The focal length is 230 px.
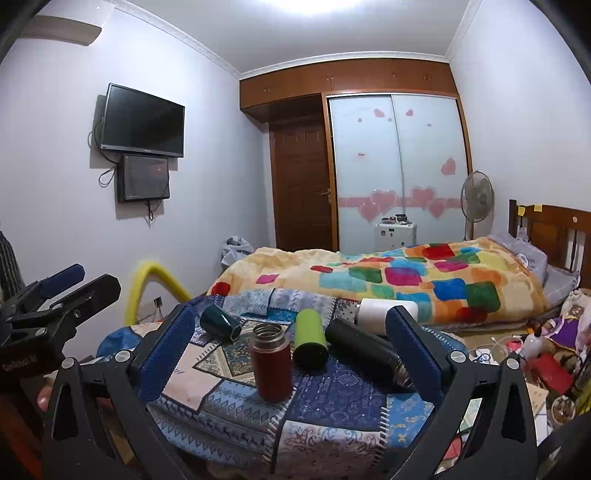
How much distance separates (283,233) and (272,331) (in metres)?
2.960

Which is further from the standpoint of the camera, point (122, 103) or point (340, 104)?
point (340, 104)

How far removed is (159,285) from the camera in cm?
139.9

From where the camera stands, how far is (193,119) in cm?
166.5

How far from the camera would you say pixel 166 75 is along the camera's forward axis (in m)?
1.256

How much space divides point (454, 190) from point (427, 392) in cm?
250.4

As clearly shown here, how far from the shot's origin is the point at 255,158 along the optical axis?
2840 mm

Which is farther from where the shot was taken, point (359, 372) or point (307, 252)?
point (307, 252)

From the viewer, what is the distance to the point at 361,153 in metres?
2.139

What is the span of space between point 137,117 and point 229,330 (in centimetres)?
142.6

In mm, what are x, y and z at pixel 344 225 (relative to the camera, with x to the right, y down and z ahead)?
(583, -202, 2350)

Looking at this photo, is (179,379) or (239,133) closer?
(179,379)

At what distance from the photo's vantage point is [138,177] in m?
1.141

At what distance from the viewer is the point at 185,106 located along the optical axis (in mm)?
1441

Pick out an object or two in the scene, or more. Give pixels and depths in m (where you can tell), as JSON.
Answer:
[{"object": "lime green cup", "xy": [309, 342], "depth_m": 0.373}, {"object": "white cup", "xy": [384, 312]}, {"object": "dark green cup", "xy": [220, 324], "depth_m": 0.487}, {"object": "black bottle", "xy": [364, 351], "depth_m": 0.352}]

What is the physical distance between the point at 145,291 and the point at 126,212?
0.539 m

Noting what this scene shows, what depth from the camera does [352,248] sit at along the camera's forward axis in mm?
2360

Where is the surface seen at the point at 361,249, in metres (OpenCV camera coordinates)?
(0.755, 0.046, 2.325)
